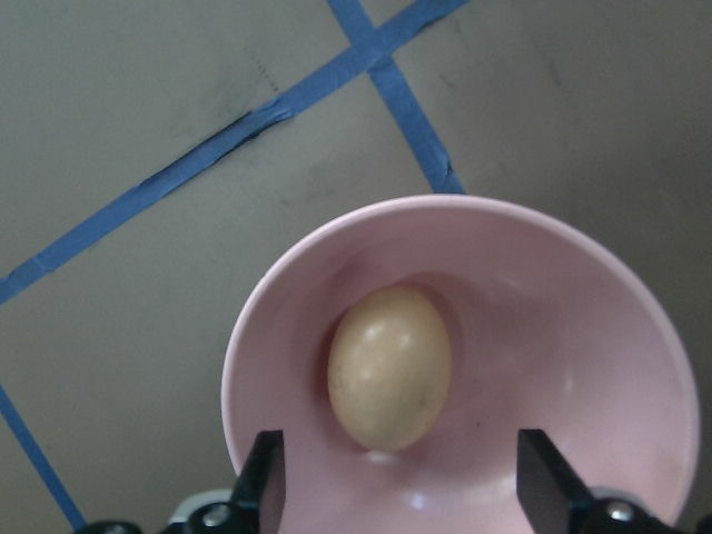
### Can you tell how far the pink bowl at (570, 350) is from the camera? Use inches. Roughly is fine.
7 in.

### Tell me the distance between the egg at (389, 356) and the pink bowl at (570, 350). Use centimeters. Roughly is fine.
6 cm.

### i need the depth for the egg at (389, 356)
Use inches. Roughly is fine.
7 in.

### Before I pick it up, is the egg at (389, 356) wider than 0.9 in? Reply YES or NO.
YES.

